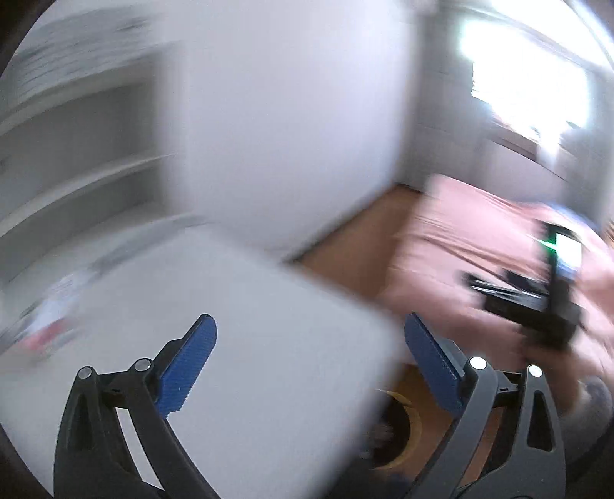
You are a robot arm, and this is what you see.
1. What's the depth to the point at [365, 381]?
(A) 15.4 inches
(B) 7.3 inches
B
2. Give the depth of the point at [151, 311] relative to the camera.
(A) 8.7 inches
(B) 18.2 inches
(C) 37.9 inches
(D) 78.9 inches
A
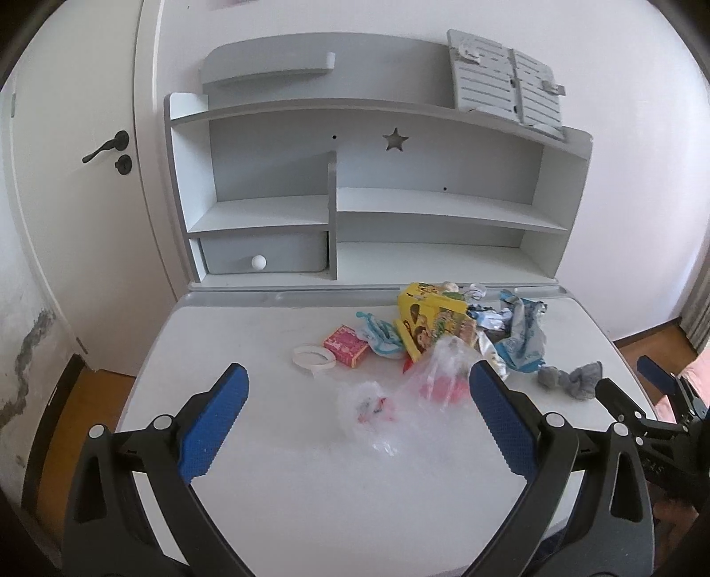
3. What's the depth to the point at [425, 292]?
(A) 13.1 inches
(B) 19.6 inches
A
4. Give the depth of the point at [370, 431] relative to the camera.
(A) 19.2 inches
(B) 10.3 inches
B
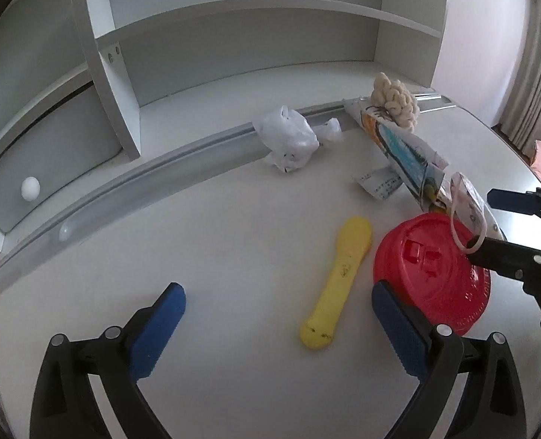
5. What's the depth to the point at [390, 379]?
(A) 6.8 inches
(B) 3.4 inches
B
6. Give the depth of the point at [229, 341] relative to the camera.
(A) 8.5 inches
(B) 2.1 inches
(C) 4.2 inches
C
